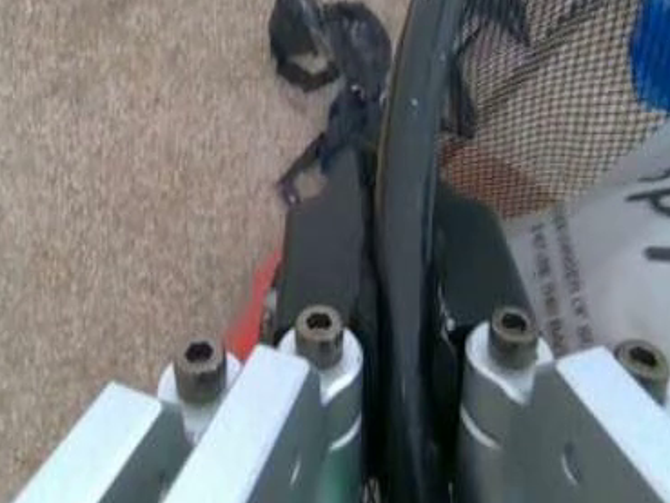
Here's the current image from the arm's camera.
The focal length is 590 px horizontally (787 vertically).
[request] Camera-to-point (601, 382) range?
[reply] 7.5 centimeters
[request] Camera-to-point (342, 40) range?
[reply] 44.2 centimeters
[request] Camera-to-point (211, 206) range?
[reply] 37.4 centimeters
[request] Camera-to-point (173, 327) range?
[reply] 34.9 centimeters
